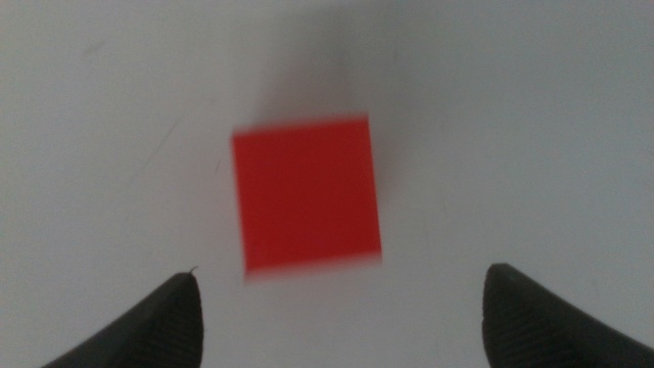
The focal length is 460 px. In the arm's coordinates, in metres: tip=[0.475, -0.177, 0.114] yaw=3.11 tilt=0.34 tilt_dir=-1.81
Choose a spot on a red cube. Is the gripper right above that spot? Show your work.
Red cube: pixel (305, 194)
Going straight down, the gripper lands at: (333, 260)
Error right in the picture ≈ -0.009 m
Error up in the picture ≈ 0.025 m
Picture right, in the arm's axes = (cos(yaw), sin(yaw)) = (cos(3.11), sin(3.11)) = (-1.000, 0.032)
Picture up, in the arm's axes = (-sin(yaw), cos(yaw)) = (-0.032, -1.000)
Move = error right * picture right + error up * picture up = -0.009 * (-1.000, 0.032) + 0.025 * (-0.032, -1.000) = (0.008, -0.025) m
New position = tip + move = (0.475, -0.177) + (0.008, -0.025) = (0.483, -0.202) m
Length of the move = sqrt(0.008^2 + (-0.025)^2) = 0.026 m
Lined up (within 0.02 m)? 0.026 >= 0.02, so no
